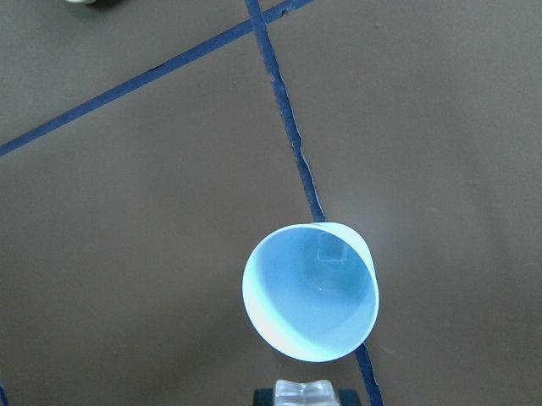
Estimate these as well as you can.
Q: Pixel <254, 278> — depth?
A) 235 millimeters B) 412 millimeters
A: A) 235 millimeters
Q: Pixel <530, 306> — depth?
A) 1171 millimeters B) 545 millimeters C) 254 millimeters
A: C) 254 millimeters
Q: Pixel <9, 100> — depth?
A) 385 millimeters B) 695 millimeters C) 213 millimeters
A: A) 385 millimeters
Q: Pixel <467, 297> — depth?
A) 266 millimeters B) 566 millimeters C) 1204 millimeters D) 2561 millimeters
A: A) 266 millimeters
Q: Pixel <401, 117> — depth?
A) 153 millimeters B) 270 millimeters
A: B) 270 millimeters
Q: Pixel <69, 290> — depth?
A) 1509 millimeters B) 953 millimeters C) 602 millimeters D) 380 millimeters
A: D) 380 millimeters
